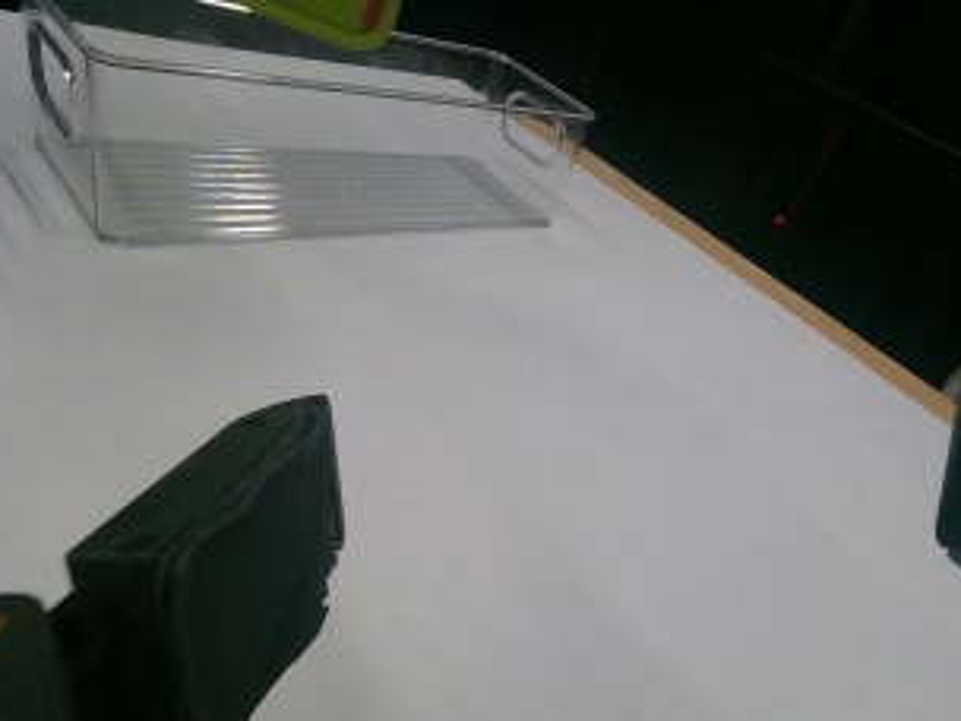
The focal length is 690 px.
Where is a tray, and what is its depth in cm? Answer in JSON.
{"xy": [229, 131], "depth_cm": 28.2}
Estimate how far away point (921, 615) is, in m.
0.27
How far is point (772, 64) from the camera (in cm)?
114.5
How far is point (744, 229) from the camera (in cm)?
182.6
